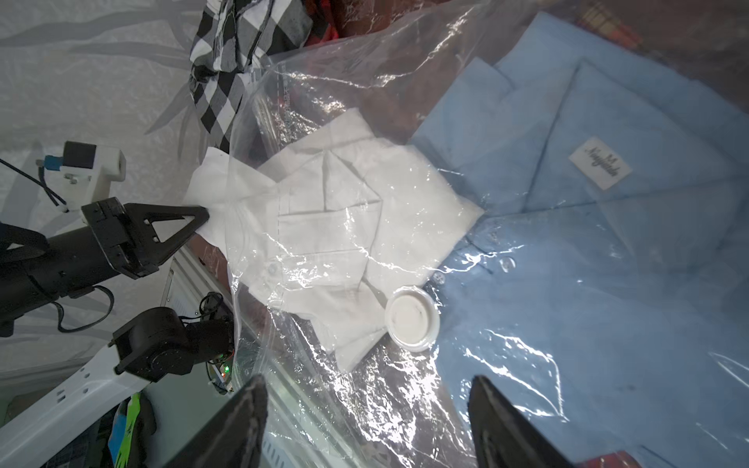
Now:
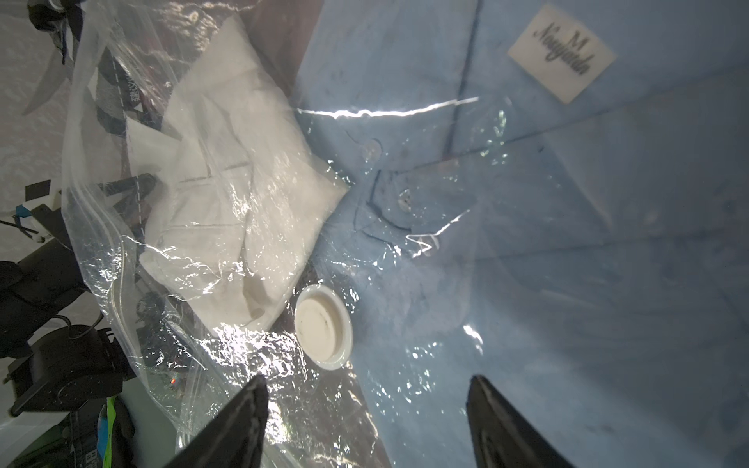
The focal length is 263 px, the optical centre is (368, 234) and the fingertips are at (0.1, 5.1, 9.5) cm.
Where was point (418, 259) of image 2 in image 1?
[498, 273]
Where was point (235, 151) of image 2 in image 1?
[360, 190]
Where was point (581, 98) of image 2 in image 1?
[613, 188]
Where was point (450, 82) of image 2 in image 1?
[529, 168]
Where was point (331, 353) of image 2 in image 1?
[422, 336]
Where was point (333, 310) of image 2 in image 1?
[426, 304]
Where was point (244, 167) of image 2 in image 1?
[373, 204]
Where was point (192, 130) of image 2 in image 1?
[307, 174]
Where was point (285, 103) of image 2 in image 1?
[424, 156]
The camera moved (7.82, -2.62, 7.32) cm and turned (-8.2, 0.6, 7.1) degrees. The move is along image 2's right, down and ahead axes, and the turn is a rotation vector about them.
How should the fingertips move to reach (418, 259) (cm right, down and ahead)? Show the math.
In image 1: (498, 273)
Lens distortion: small
Without the rotation = (498, 273) rotated by (8.2, -0.6, -7.1) degrees = (495, 219)
Parallax in x = 495 - 418 = 77 px
Pixels from centre = 495 - 368 = 127 px
Depth = (focal length × move right - pixels from centre × move ahead) / parallax = (263 × 7.82 - 127 × 7.32) / 77 = (2056.66 - 929.64) / 77 = 1127.02 / 77 = 14.6 cm
Right of the camera = (x - centre x) × depth / focal length = (418 - 368) × 14.6 / 263 = 2.8 cm
Down from the camera = (y - centre y) × depth / focal length = (259 - 234) × 14.6 / 263 = 1.4 cm
Offset = (right, down, depth) - fingertips = (2.8, 1.4, 14.6) - (0.1, 5.1, 9.5) = (2.7, -3.7, 5.1) cm
Would the fingertips close on that exact spot? no
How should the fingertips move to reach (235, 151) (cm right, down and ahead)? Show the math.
In image 1: (360, 190)
Lens distortion: small
Without the rotation = (360, 190) rotated by (8.2, -0.6, -7.1) degrees = (349, 152)
Parallax in x = 349 - 235 = 114 px
Pixels from centre = 349 - 368 = -19 px
Depth = (focal length × move right - pixels from centre × move ahead) / parallax = (263 × 7.82 - (-19) × 7.32) / 114 = (2056.66 - (-139.08)) / 114 = 2195.74 / 114 = 19.3 cm
Right of the camera ≈ -9.8 cm
Down from the camera ≈ -5.7 cm
Offset = (right, down, depth) - fingertips = (-9.8, -5.7, 19.3) - (0.1, 5.1, 9.5) = (-9.9, -10.8, 9.8) cm
Would the fingertips close on that exact spot? no
